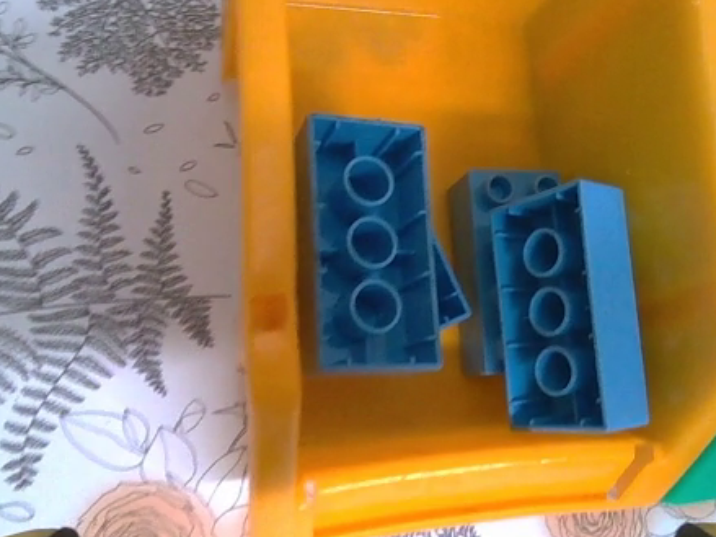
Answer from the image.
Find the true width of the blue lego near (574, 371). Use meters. ~0.036 meters
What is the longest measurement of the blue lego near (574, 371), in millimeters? ~63 millimeters
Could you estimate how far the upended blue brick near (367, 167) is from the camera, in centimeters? ~16.2 centimeters
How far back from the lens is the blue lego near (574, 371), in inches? ~6.4 inches
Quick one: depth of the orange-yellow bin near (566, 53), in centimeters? ~20.5 centimeters
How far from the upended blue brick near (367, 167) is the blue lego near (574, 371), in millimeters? ~74 millimeters
